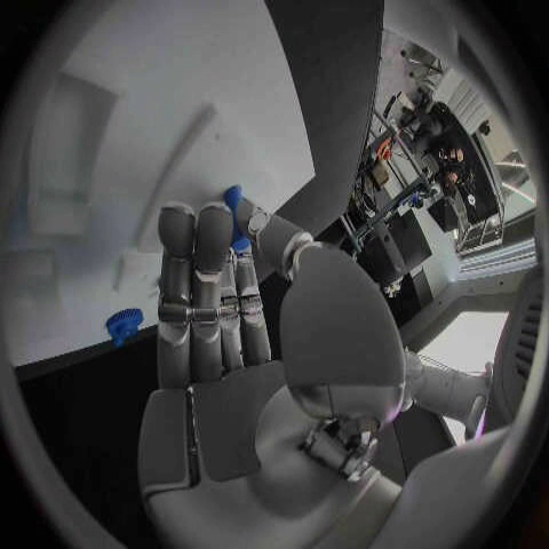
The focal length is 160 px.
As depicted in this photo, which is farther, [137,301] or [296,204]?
[296,204]

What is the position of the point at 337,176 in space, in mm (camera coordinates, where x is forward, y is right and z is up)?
(242, 124, 140)

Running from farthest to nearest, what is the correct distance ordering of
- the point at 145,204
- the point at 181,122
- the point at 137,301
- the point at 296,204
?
the point at 296,204, the point at 137,301, the point at 145,204, the point at 181,122

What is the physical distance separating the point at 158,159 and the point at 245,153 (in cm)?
6.4

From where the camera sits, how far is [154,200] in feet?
0.284

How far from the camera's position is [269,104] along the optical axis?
8.2 centimetres

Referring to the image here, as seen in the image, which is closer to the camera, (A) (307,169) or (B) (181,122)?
(B) (181,122)

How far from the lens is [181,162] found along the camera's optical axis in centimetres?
7.8

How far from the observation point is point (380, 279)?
97.4 centimetres

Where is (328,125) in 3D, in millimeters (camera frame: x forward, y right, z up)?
(125, 62, 124)

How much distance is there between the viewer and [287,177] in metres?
0.168

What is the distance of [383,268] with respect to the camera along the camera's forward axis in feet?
3.032

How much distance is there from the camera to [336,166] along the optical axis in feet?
0.684

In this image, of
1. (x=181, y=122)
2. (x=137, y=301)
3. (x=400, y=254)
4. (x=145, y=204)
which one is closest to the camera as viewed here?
(x=181, y=122)

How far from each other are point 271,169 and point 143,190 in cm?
11.5

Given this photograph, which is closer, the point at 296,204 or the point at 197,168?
the point at 197,168

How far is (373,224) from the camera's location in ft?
2.859

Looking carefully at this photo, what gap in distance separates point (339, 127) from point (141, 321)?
1.139ft

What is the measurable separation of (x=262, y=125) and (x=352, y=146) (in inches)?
6.61

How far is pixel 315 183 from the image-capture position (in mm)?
219

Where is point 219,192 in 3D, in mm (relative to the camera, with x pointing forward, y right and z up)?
(121, -43, 55)

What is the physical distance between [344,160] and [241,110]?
0.199 metres

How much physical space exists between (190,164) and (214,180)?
2.6 centimetres
